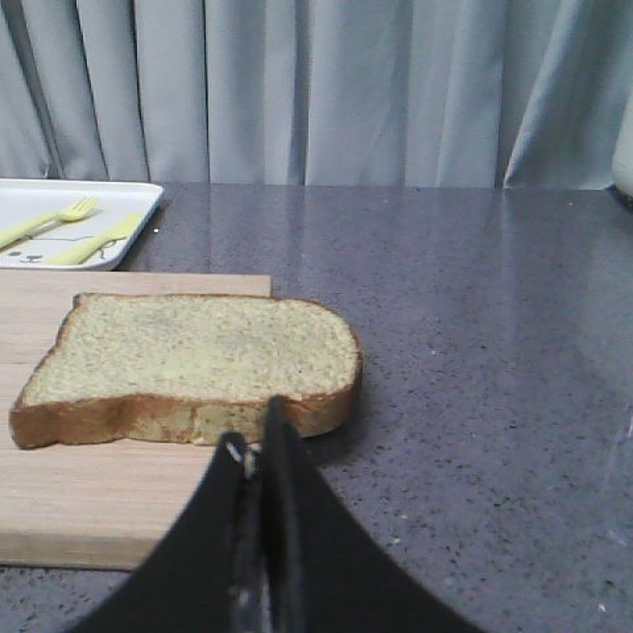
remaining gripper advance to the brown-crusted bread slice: 153 mm
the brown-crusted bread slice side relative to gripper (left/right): Left
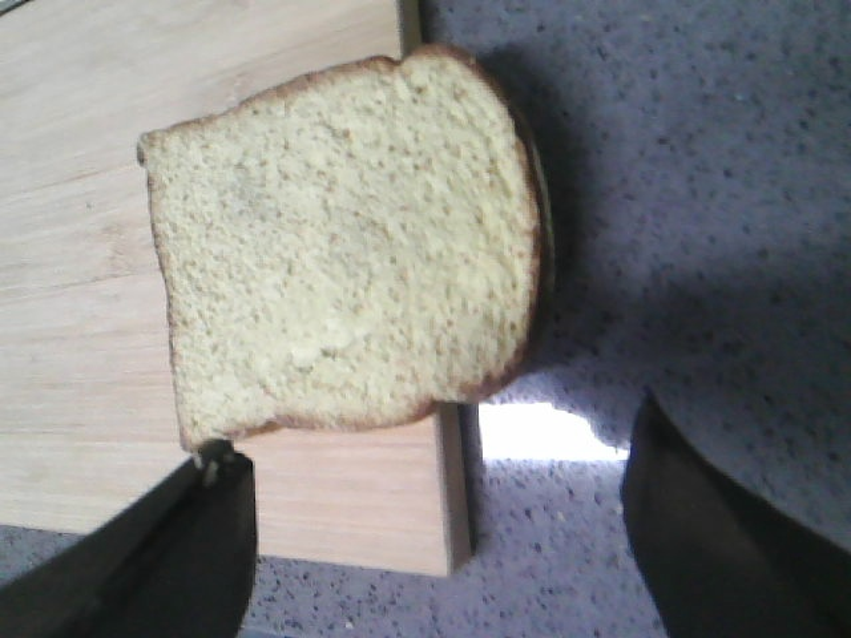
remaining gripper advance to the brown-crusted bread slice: 102 mm
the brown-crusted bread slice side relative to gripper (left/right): Left
